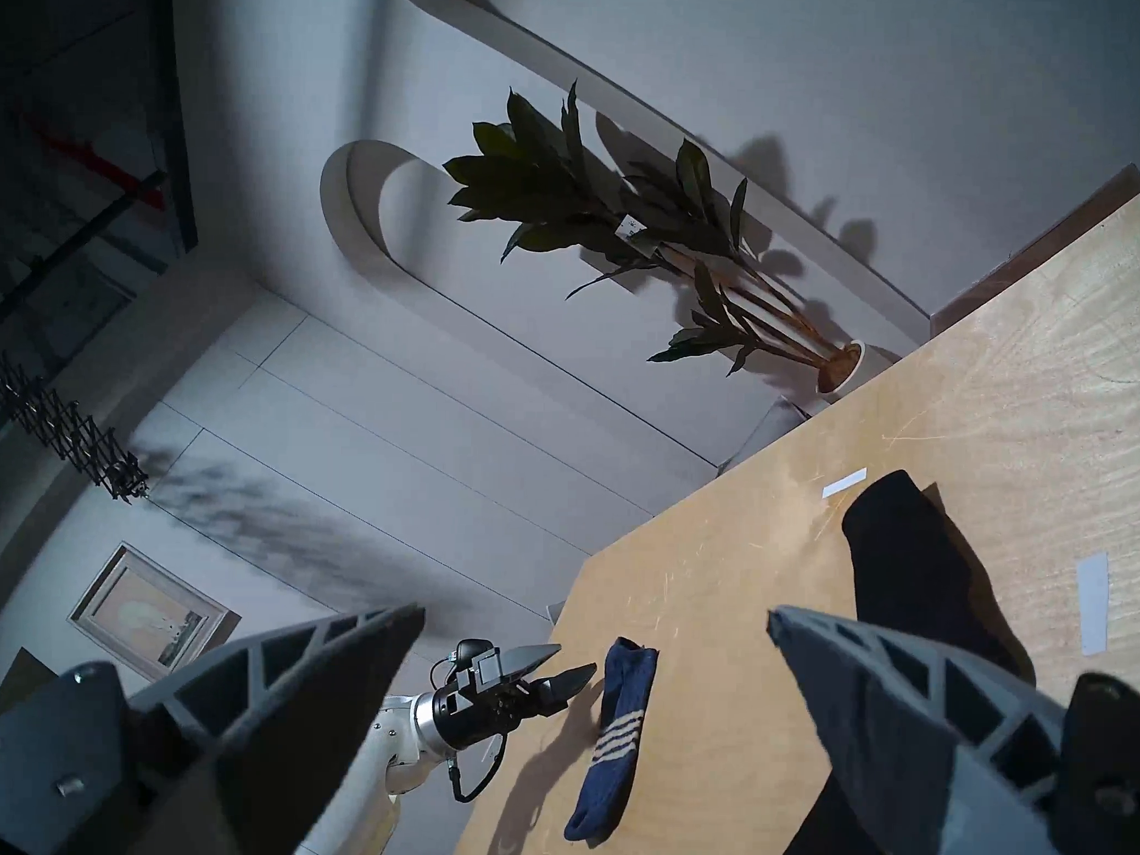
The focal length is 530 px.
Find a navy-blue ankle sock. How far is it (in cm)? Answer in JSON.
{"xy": [614, 741], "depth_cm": 50.1}
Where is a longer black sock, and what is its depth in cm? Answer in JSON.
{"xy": [912, 581], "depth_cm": 27.3}
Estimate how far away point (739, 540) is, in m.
0.504
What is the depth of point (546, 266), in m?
2.177
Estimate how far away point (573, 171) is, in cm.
146.7
